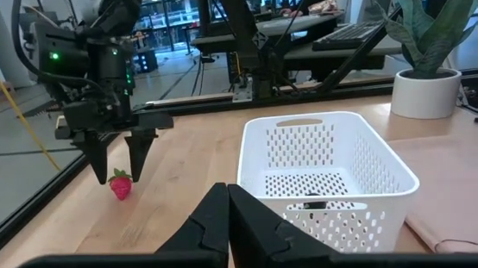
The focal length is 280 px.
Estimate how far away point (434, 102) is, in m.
0.478
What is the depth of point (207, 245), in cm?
6.2
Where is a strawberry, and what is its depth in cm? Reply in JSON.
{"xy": [120, 181], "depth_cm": 41.3}
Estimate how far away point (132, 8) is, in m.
0.373
